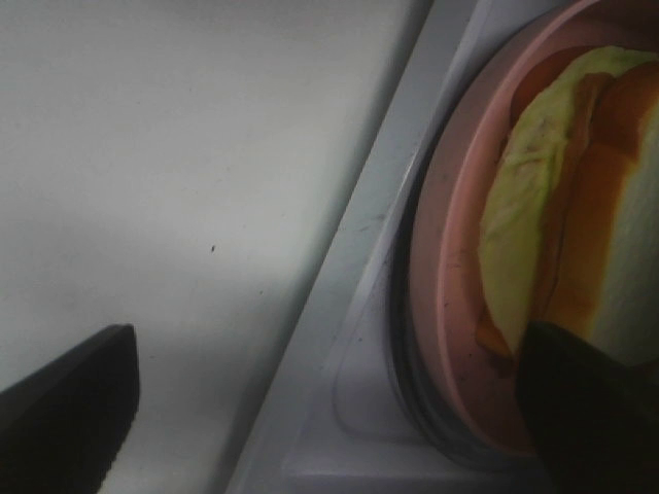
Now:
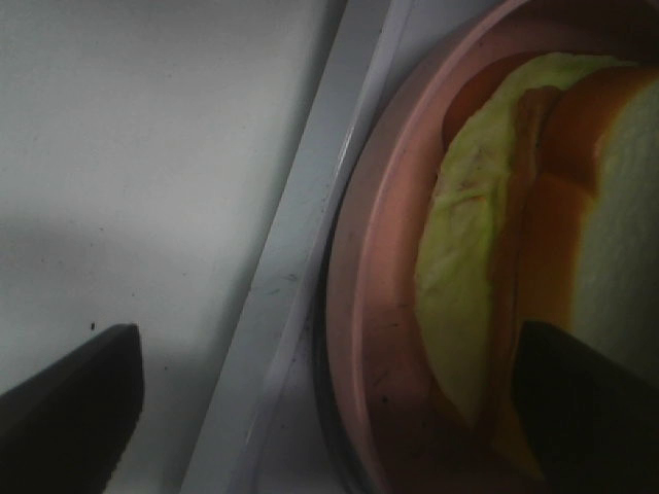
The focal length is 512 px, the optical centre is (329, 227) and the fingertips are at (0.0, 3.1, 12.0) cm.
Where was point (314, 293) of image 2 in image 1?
[395, 232]
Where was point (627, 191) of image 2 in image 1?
out of view
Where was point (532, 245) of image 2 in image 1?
[581, 201]
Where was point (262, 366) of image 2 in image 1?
[350, 287]
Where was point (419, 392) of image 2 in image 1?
[470, 324]
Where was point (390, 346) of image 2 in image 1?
[452, 282]
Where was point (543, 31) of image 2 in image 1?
[600, 28]
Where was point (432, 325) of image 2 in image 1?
[490, 265]
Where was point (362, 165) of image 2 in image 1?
[453, 123]
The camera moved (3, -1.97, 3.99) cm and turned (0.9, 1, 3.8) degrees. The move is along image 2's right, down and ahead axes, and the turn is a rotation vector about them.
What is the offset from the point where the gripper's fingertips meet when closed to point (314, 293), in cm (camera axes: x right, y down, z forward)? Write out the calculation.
Match in image 1: (395, 232)
Lens distortion: small
With the camera's turn undone = (395, 232) rotated by (-0.9, -1, -3.8) degrees = (386, 236)
Shift in x = 386 − 314 = 72 px
Pixels from centre = 386 − 329 = 57 px
Depth = (focal length × move right − pixels from centre × move ahead) / shift = (512 × 3 − 57 × 3.99) / 72 = (1536 − 227.43) / 72 = 1308.57 / 72 = 18.2 cm
Right of the camera = (x − centre x) × depth / focal length = (314 − 329) × 18.2 / 512 = -0.5 cm
Down from the camera = (y − centre y) × depth / focal length = (293 − 227) × 18.2 / 512 = 2.3 cm
From the fingertips = (right, down, depth) − fingertips = (-0.5, 2.3, 18.2) − (0.0, 3.1, 12.0) = (-0.5, -0.8, 6.2) cm
Between the fingers? no
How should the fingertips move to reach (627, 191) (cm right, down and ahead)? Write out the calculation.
Match in image 1: out of view, so can't triangulate
Depth by eye ≈ 16.6 cm
Right of the camera ≈ 9.5 cm
Down from the camera ≈ -1.1 cm
From the fingertips = (right, down, depth) − fingertips = (9.5, -1.1, 16.6) − (0.0, 3.1, 12.0) = (9.5, -4.2, 4.6) cm
Between the fingers? no
